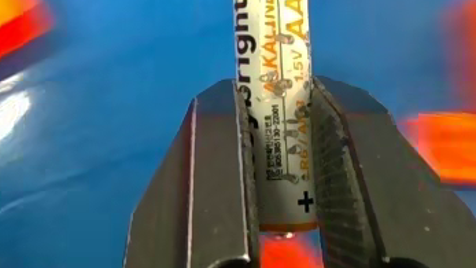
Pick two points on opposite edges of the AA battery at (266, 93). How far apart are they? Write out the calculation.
Actual span ≈ 1.1 cm
Edges: (243, 95), (308, 92)
Span in pixels = √((308 - 243)² + (95 - 92)²) = 65 px
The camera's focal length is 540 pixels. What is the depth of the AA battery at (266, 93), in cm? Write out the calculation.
Distance = focal length × actual span / span in pixels = 540 × 1.1 / 65 = 9.1 cm
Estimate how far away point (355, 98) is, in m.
0.085
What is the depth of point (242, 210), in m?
0.065
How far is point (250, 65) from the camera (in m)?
0.095
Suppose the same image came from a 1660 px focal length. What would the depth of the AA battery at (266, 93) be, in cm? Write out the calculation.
Distance = focal length × actual span / span in pixels = 1660 × 1.1 / 65 = 28.1 cm
